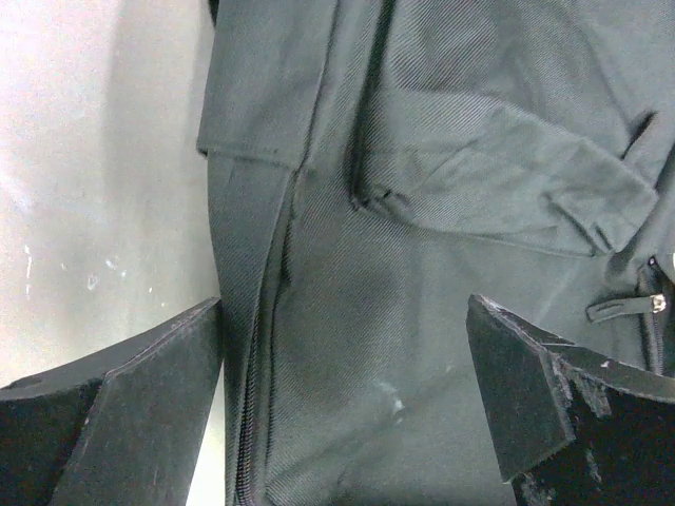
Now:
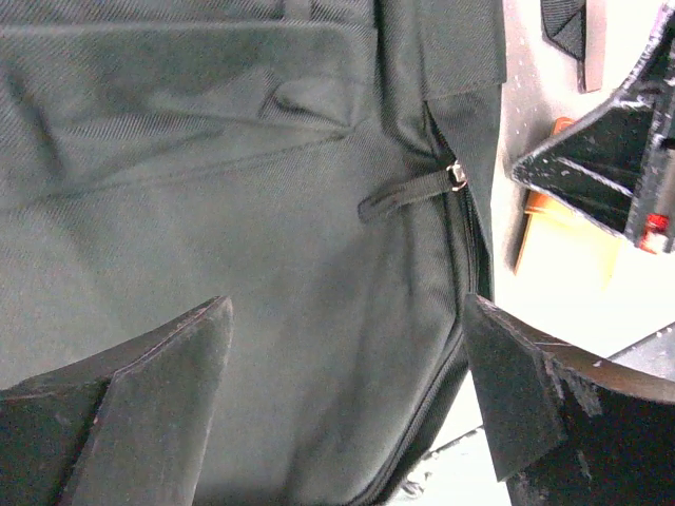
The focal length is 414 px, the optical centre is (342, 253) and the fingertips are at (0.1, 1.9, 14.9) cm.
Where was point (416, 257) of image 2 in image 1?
[618, 354]
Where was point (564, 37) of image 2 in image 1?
out of view
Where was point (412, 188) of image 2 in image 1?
[628, 305]
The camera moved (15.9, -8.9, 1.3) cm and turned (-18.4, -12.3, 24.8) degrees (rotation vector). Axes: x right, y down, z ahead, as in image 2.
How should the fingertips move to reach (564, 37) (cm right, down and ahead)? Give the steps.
Same point in image 1: out of view, so can't triangulate
Depth by eye ≈ 24.2 cm
Right of the camera ≈ 13.2 cm
Down from the camera ≈ -12.9 cm
From the fingertips = (right, down, depth) − fingertips = (13.2, -12.9, 24.2) − (0.1, 1.9, 14.9) = (13.1, -14.8, 9.3) cm
Between the fingers? no
